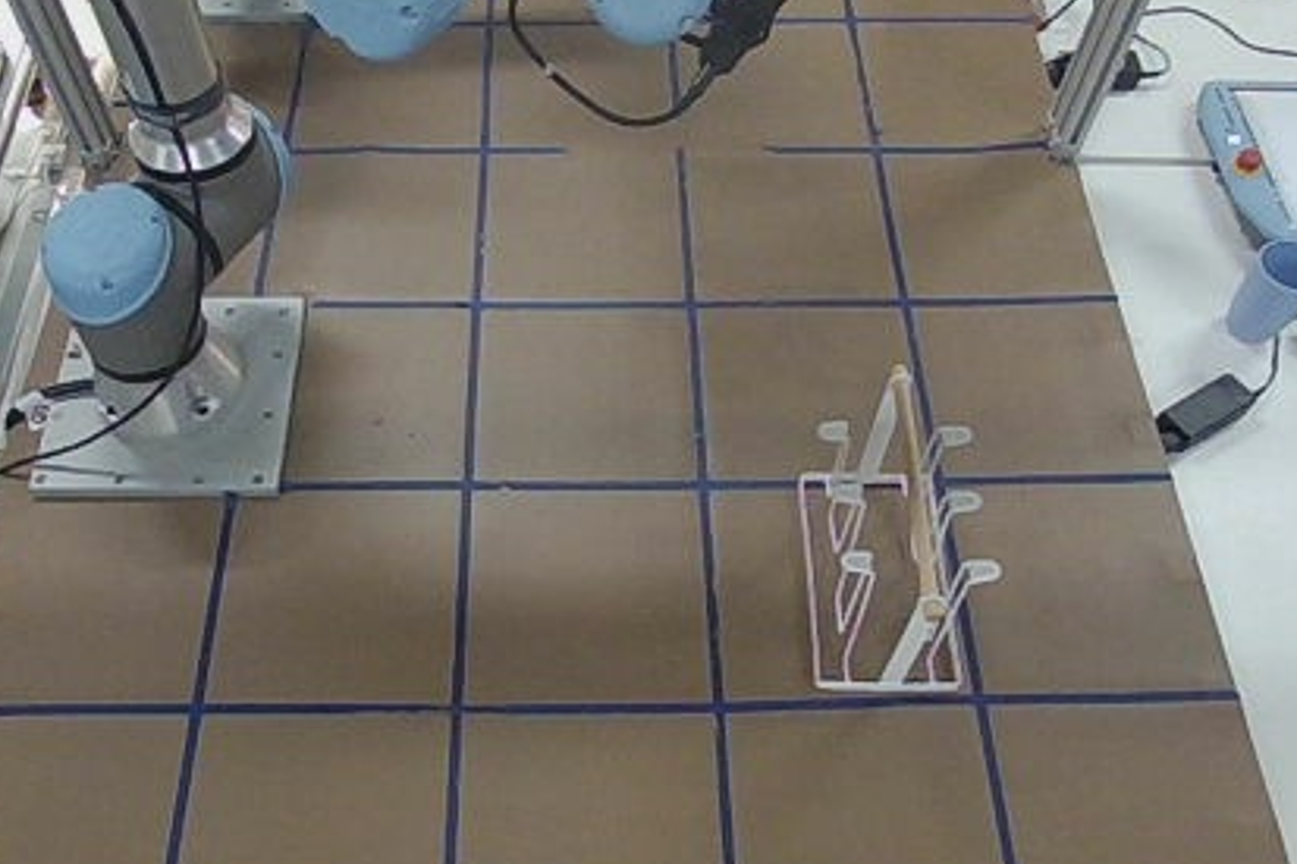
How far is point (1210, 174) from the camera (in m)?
1.48
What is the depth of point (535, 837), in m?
1.00
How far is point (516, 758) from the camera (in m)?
1.04
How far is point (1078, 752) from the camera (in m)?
1.03
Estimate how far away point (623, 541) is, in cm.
114.7
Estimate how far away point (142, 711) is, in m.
1.06
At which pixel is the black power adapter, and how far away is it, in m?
(1213, 403), 1.289 m
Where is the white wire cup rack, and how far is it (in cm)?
(887, 589), 111.3 cm
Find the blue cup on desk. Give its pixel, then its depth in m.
(1286, 274), 1.302 m
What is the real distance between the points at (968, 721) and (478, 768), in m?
0.45
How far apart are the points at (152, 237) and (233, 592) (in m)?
0.34
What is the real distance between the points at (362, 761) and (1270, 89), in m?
1.46
